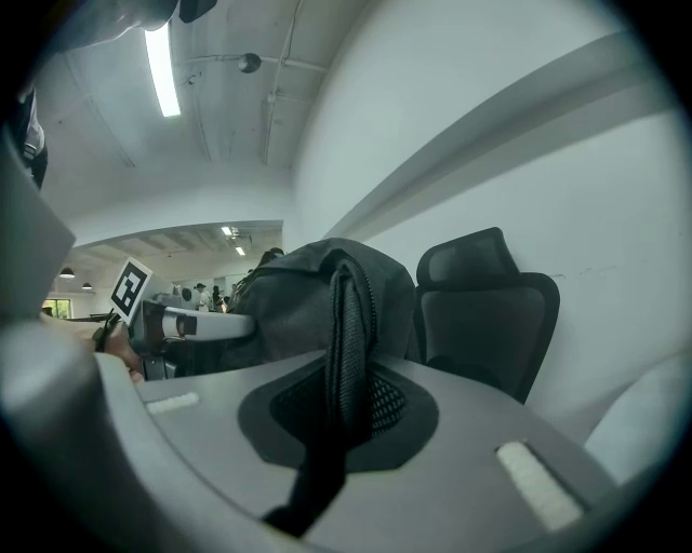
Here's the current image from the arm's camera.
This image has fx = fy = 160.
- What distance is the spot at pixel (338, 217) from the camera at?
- It's about 105.6 cm away.
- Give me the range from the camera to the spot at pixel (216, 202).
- Looks like 184.8 cm.
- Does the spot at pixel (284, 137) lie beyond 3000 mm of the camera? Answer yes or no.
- no
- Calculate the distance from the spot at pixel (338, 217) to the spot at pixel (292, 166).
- The distance is about 205.7 cm.
